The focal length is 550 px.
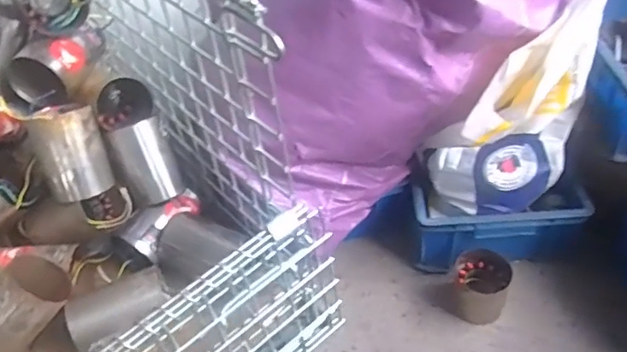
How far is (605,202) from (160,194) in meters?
0.742

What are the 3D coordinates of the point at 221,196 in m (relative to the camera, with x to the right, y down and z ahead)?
(-0.149, 0.033, 0.893)

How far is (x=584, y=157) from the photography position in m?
0.905

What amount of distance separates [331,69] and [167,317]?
1.211 ft

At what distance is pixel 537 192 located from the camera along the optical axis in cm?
90.9

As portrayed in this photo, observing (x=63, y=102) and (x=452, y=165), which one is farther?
(x=452, y=165)

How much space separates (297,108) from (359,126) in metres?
0.095

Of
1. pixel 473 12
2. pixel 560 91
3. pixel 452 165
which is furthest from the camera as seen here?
pixel 452 165

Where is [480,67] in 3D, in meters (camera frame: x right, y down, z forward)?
(0.232, -0.152, 0.761)

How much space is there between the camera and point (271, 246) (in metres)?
0.630

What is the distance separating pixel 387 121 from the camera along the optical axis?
2.572ft

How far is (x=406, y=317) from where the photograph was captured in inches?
37.88

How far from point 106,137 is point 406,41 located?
0.479m

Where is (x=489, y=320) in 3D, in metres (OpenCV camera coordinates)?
(0.302, 0.248, 0.936)

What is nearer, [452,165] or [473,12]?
[473,12]

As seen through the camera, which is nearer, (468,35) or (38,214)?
(468,35)

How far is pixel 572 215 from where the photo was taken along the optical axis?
922 millimetres

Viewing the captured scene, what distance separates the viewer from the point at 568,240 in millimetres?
974

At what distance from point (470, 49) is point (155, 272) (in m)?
0.544

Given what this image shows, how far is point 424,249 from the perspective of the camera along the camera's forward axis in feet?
3.190

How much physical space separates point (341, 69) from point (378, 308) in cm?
46.0

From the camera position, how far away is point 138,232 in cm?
86.5

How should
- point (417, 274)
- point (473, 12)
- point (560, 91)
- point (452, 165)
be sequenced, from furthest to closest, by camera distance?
point (417, 274), point (452, 165), point (560, 91), point (473, 12)
